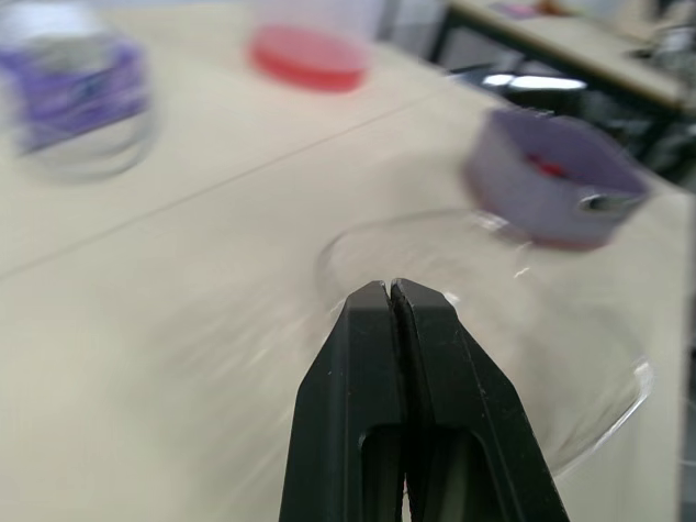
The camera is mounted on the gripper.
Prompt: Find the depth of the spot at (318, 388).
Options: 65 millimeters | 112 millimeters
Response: 65 millimeters

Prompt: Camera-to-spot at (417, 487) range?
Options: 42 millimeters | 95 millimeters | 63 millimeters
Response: 63 millimeters

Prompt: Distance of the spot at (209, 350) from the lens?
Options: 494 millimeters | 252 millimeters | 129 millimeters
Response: 252 millimeters

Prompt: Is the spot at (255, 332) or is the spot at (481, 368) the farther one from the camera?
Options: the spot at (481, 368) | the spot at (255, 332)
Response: the spot at (255, 332)

